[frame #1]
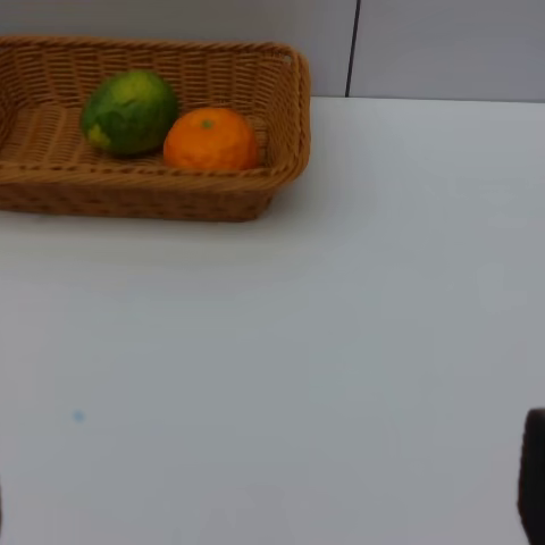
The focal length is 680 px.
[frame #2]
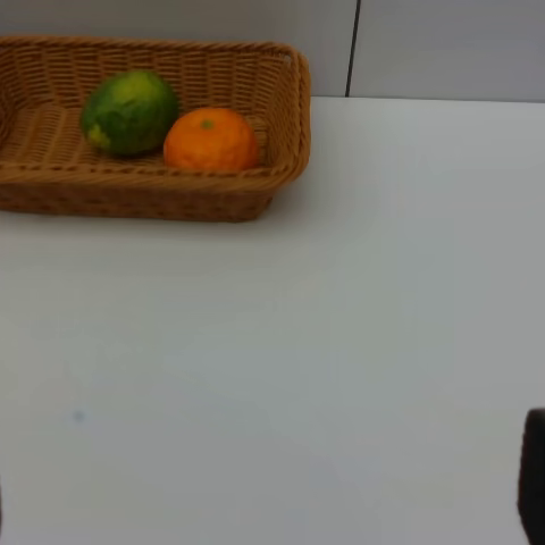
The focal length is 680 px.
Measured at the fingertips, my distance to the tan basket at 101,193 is 43 centimeters.
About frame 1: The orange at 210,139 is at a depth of 52 centimeters.
